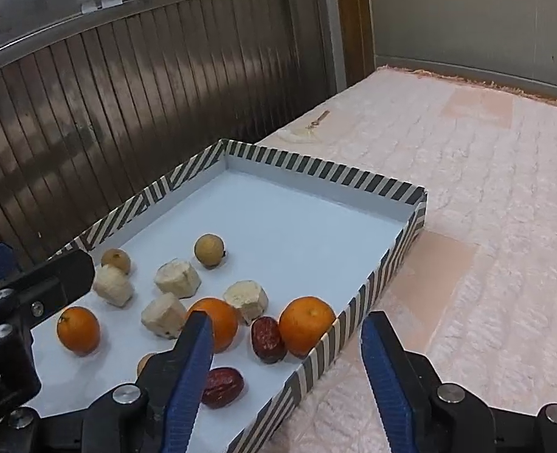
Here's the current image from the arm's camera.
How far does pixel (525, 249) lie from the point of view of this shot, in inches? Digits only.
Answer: 9.9
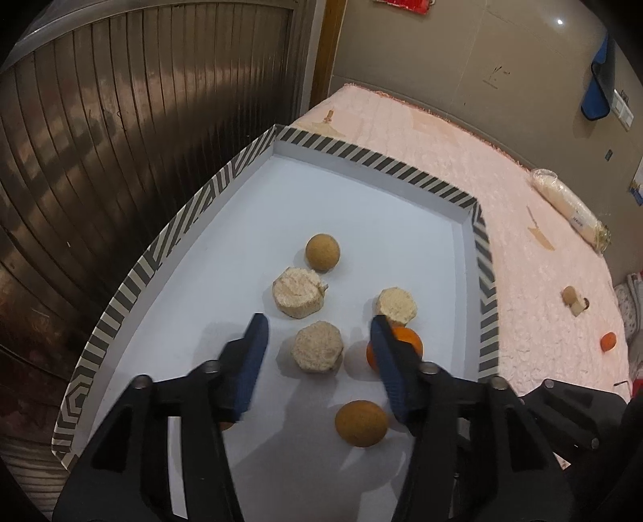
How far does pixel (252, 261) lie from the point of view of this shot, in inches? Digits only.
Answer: 6.7
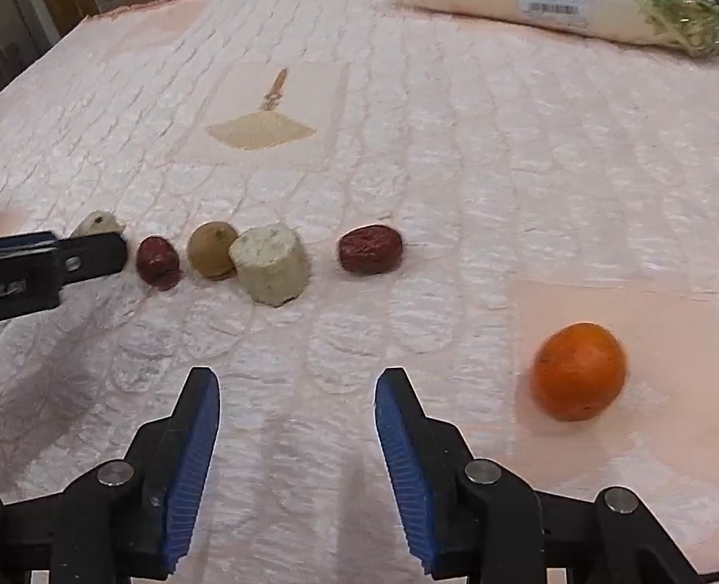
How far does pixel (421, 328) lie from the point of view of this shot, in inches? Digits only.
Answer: 7.4
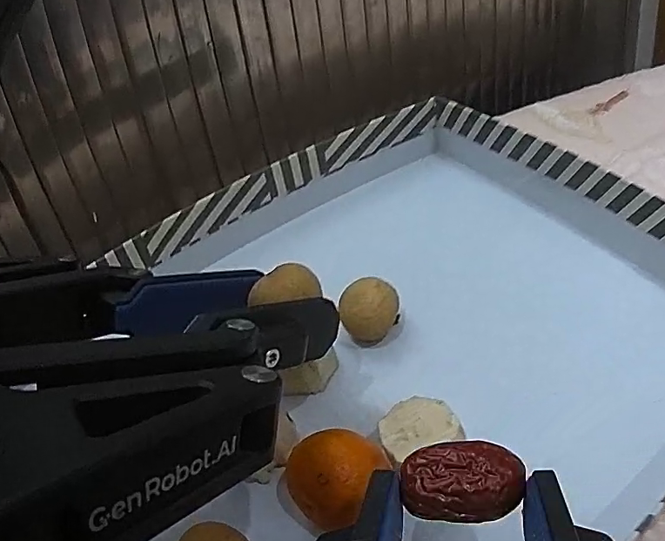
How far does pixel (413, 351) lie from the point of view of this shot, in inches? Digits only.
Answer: 8.0
